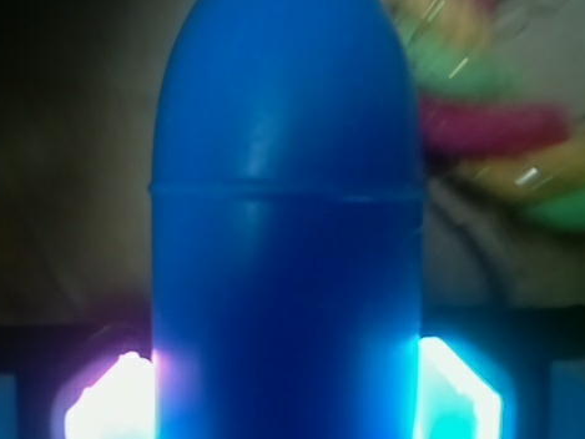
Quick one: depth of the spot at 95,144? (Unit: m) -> 0.094 m
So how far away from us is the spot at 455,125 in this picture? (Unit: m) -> 0.090 m
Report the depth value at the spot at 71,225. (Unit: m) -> 0.097 m
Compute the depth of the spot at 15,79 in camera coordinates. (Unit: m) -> 0.089 m
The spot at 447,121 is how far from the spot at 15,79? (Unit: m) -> 0.100 m
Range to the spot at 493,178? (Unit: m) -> 0.089 m
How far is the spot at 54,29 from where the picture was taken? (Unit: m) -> 0.087 m
